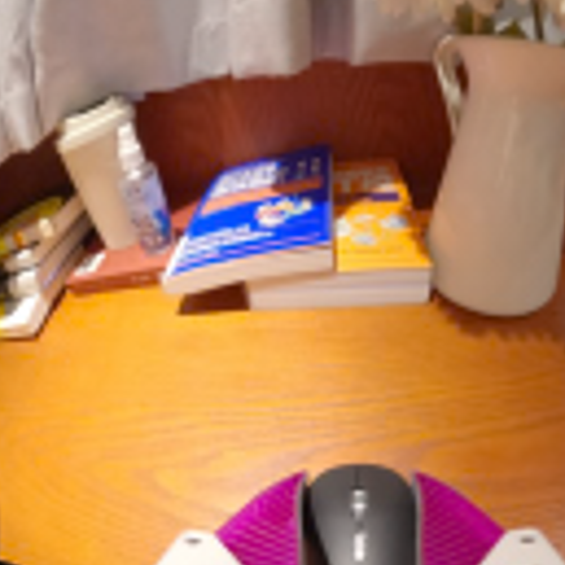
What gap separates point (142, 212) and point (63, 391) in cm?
18.3

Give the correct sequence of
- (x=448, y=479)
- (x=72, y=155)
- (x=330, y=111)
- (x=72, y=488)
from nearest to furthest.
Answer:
1. (x=448, y=479)
2. (x=72, y=488)
3. (x=72, y=155)
4. (x=330, y=111)

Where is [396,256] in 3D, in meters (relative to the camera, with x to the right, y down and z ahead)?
(0.090, -0.022, 0.298)

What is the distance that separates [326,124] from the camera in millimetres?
429

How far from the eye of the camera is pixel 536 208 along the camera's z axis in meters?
0.227

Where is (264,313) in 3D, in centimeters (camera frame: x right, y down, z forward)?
(-1.5, 2.5, 32.6)

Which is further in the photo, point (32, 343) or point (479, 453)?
point (32, 343)

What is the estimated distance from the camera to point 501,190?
0.231 m

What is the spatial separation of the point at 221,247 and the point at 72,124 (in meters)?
0.209

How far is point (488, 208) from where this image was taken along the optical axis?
0.242 m

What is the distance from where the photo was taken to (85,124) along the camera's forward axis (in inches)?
12.35

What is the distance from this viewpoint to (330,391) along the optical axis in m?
0.254

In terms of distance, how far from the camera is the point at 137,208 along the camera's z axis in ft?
1.156

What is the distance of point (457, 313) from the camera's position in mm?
289

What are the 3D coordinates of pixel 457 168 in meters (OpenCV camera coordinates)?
(0.127, -0.089, 0.258)

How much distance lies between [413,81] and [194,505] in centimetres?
45.6

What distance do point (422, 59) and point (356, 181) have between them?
153 millimetres

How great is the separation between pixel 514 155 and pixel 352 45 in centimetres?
16.8

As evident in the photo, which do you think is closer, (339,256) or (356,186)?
(339,256)

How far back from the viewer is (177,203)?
468mm

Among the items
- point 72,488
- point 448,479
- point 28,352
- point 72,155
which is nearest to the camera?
point 448,479

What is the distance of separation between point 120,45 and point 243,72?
0.158 m

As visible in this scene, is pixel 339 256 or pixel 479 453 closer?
pixel 479 453
